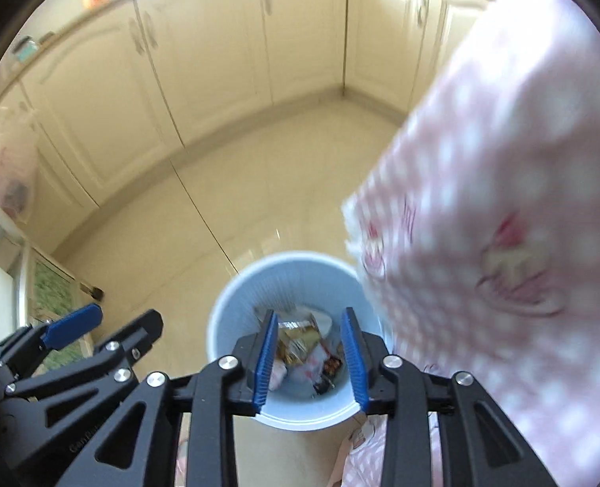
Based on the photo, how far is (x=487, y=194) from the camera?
0.275ft

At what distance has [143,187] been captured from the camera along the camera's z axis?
83.9 centimetres

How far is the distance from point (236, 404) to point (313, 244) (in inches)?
24.54

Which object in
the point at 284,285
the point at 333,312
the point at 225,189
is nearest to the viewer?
the point at 284,285

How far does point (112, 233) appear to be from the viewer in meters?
0.763

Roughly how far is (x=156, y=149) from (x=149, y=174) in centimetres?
10.8

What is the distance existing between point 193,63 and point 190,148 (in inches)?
14.14

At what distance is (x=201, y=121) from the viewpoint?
82.6cm

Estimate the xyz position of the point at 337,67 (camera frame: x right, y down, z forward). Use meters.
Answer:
(0.179, -0.903, 0.997)

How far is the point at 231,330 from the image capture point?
0.353 metres

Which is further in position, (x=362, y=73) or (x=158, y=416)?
(x=362, y=73)

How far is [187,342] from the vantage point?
54.8cm

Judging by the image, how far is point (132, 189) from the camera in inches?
31.79

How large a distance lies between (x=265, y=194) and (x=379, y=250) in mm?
639

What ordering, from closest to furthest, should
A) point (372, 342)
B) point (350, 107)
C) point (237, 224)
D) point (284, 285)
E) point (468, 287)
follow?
point (372, 342) < point (468, 287) < point (284, 285) < point (237, 224) < point (350, 107)

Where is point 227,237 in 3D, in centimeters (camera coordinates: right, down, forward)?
(-21.9, -2.0, 71.6)

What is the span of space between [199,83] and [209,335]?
2.808 feet

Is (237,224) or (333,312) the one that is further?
(237,224)

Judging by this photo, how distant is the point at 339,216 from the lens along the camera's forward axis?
732 mm

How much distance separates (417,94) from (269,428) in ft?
4.091

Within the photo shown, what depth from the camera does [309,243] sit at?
0.688 meters

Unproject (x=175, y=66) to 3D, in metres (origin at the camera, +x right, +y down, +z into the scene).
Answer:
(-0.428, -0.611, 0.587)

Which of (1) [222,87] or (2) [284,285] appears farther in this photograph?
(1) [222,87]
